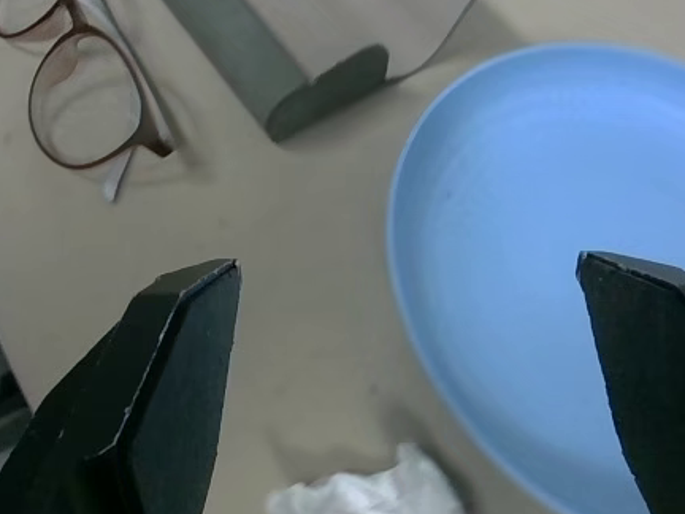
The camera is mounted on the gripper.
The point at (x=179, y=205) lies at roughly 229 millimeters from the camera.
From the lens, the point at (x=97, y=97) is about 243 millimeters away.
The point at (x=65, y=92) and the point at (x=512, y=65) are 178 millimeters apart.
